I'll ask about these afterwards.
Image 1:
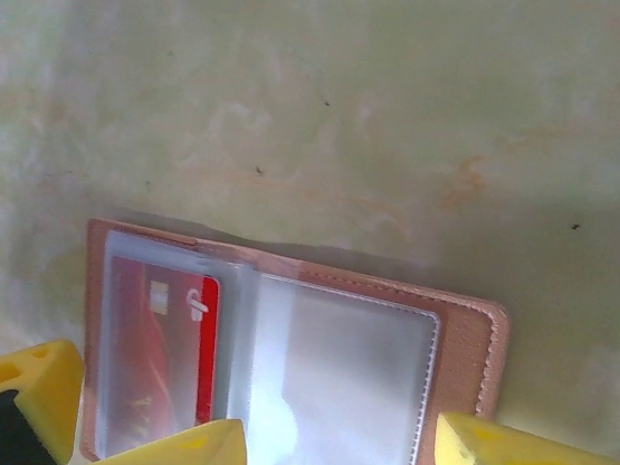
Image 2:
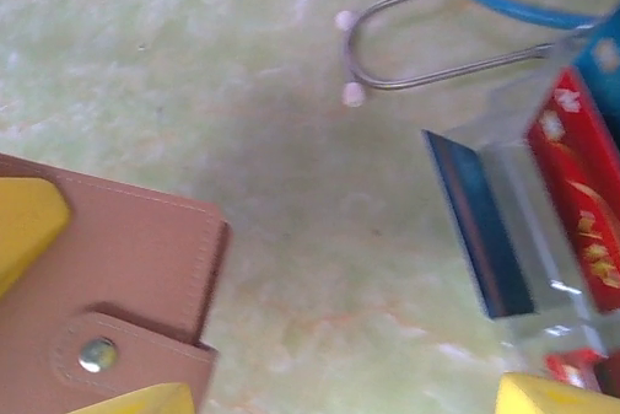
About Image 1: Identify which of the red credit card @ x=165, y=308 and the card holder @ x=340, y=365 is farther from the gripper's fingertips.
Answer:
red credit card
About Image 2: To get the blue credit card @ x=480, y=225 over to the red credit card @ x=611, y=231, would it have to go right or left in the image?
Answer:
right
